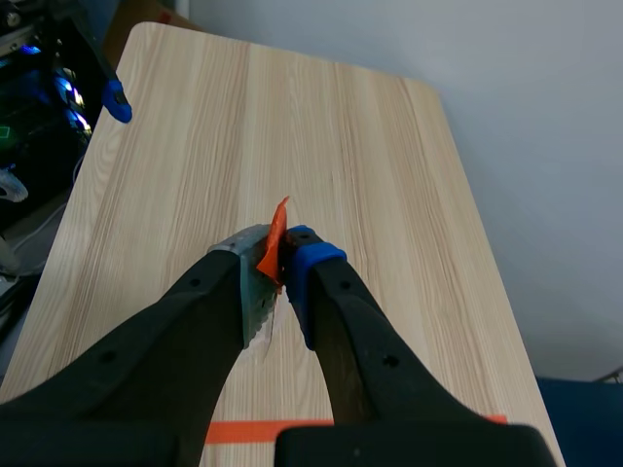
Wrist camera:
At what distance from the camera does the point at [296, 416] appear? (Unit: inches) Return JSON.
Answer:
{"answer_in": 15.7}
At what distance from the camera does the point at [572, 345] appear? (Unit: inches) Return JSON.
Answer:
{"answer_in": 42.2}
At what distance from the camera does the point at [257, 177] appear? (Unit: inches) Return JSON.
Answer:
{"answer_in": 21.8}
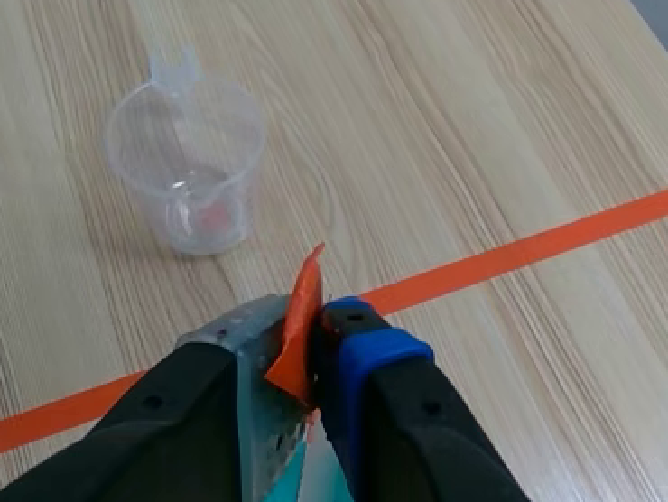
At what distance from the camera does the point at [524, 474] appear? (Unit: inches) Return JSON.
Answer:
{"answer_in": 16.4}
At what distance from the camera does the point at [343, 102] appear? (Unit: inches) Return JSON.
Answer:
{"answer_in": 21.6}
At what distance from the camera does the point at [190, 230] appear? (Unit: inches) Return JSON.
Answer:
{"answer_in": 18.1}
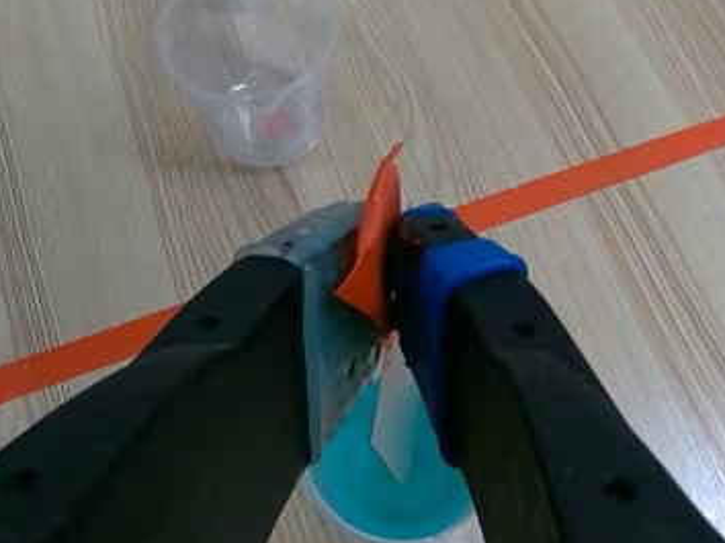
At what distance from the camera does the point at [723, 226] appear? (Unit: inches) Return JSON.
Answer:
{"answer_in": 18.0}
At what distance from the camera does the point at [433, 246] appear? (Unit: inches) Return JSON.
Answer:
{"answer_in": 4.3}
At what distance from the camera does the point at [222, 248] appear? (Unit: inches) Return JSON.
Answer:
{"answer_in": 18.6}
